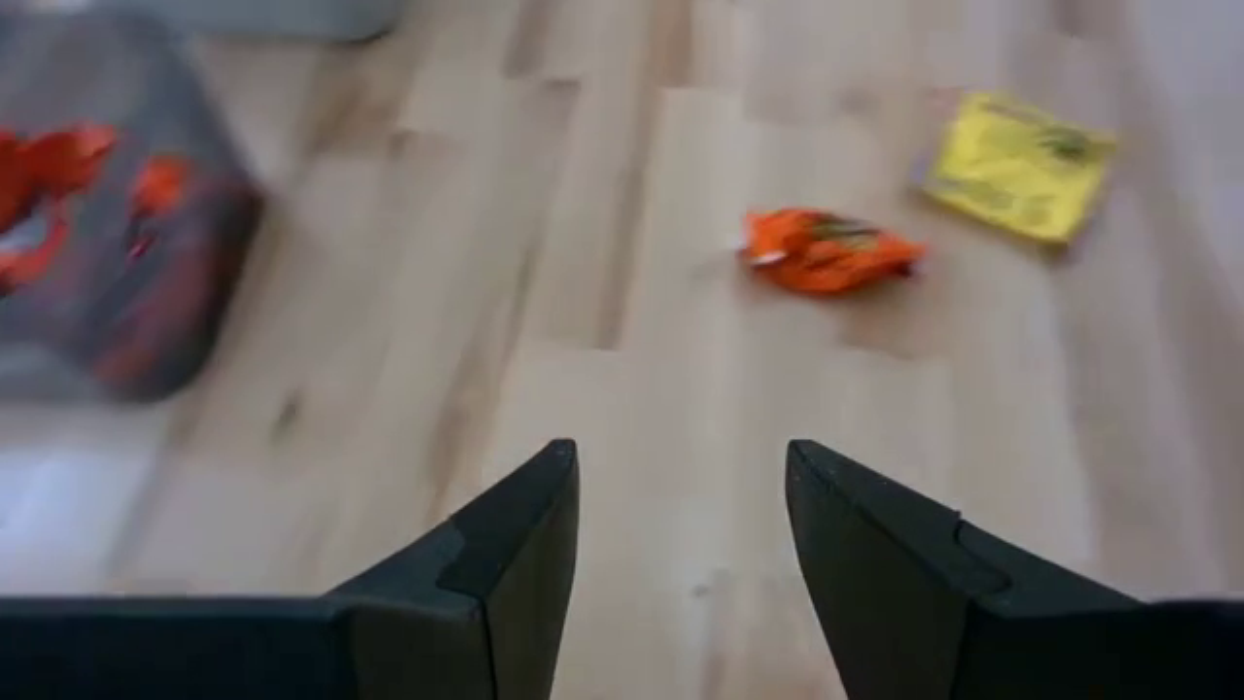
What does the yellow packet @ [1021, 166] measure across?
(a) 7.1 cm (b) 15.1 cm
a
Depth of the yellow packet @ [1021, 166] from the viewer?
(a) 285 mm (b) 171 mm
a
